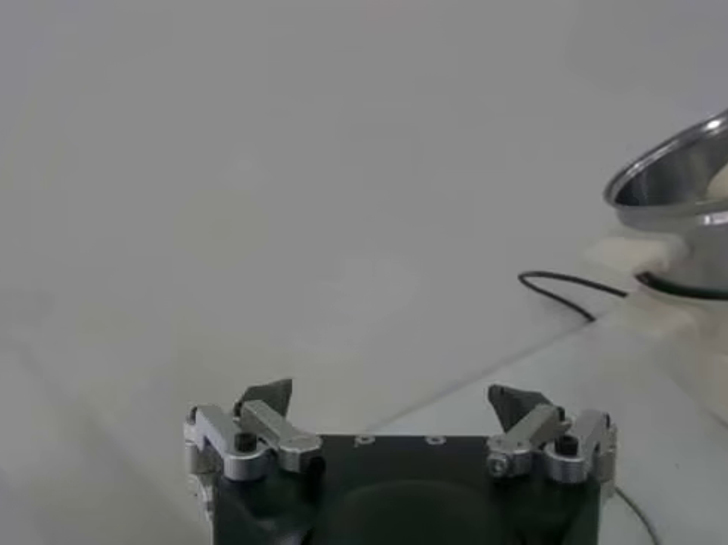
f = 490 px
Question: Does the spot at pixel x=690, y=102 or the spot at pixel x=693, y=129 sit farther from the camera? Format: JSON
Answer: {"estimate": "spot at pixel x=690, y=102"}

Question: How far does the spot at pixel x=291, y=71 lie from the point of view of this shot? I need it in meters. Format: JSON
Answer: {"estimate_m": 0.588}

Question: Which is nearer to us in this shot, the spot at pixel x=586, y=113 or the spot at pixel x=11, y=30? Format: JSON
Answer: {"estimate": "spot at pixel x=11, y=30"}

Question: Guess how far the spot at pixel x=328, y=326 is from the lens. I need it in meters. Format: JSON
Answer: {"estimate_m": 0.647}

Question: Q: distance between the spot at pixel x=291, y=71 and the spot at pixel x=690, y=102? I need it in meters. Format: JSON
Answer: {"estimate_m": 0.516}

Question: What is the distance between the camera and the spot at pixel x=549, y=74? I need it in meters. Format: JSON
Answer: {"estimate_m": 0.621}

